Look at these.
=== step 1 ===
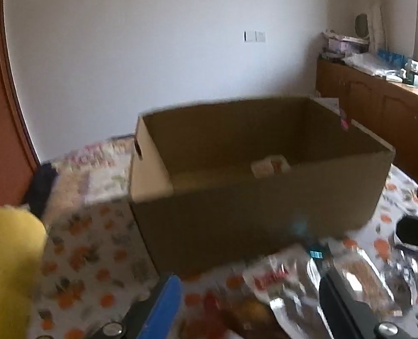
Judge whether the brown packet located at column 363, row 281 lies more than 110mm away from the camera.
Yep

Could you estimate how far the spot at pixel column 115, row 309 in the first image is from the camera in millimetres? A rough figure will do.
251

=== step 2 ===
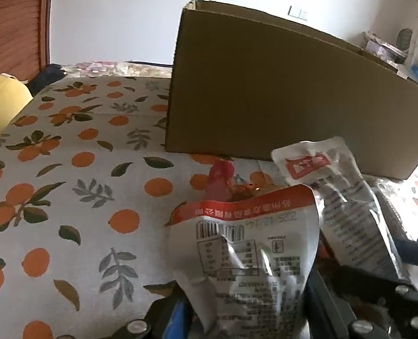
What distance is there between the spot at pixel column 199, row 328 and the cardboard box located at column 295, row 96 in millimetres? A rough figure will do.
177

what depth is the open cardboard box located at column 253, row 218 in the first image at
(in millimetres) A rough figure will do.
255

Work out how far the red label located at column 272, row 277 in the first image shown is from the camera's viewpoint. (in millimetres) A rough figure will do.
228

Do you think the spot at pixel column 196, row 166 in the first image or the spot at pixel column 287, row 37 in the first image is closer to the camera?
spot at pixel column 196, row 166 in the first image

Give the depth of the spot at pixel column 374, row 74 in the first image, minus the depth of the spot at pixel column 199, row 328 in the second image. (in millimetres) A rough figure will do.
1325

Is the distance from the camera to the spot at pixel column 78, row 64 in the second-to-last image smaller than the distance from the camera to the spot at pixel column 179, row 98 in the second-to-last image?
Yep

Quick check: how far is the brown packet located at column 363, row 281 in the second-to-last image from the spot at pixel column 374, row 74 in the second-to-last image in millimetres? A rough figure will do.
1707

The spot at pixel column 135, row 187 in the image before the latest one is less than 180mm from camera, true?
Nope

